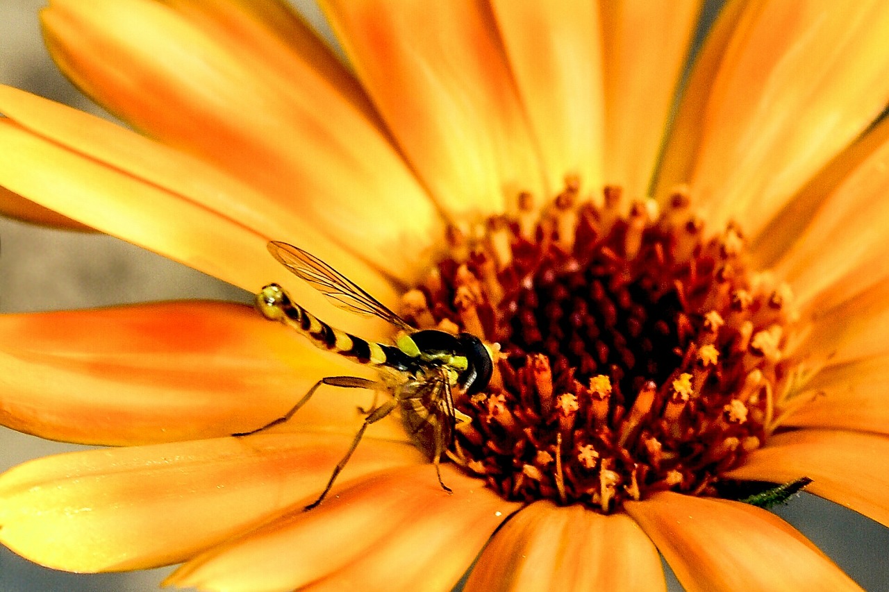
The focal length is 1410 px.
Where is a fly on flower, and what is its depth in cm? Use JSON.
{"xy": [399, 364], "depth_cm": 5.7}
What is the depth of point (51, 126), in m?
0.053
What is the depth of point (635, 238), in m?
0.067
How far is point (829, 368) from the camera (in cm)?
6.0
